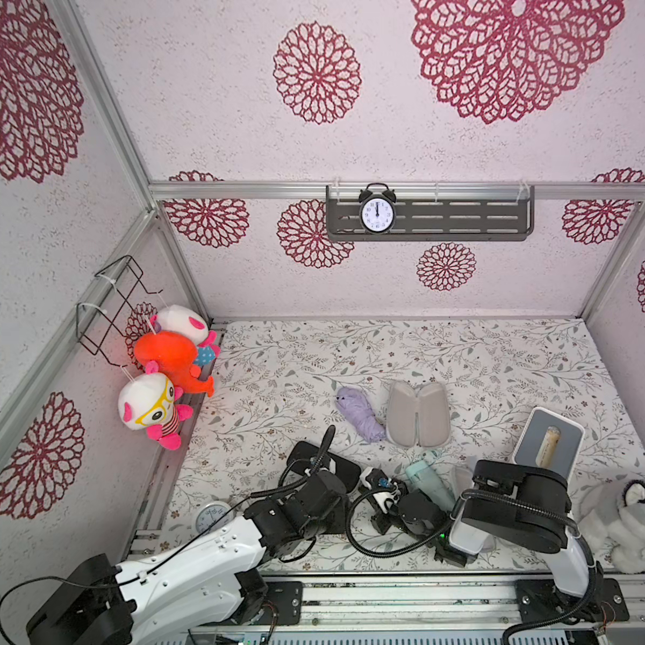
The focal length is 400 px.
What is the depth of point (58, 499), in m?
0.709
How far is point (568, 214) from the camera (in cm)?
102.5
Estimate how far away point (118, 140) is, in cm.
83.8
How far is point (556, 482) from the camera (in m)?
0.534
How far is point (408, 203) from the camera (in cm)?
95.5
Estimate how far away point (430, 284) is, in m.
1.200
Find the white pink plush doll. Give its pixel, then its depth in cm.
(181, 321), 96.3 cm
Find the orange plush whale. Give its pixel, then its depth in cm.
(164, 351), 91.1 cm
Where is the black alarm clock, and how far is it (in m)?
(377, 215), 0.921 m
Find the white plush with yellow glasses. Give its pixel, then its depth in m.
(147, 400), 0.813 m
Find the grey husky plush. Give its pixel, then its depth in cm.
(609, 514), 77.3 cm
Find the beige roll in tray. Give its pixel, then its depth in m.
(550, 443), 0.947 m
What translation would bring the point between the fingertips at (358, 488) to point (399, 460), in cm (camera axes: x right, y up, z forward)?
9.4, 4.7, 5.4
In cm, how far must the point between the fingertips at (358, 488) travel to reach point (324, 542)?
12.9
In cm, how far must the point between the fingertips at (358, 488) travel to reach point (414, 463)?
14.0
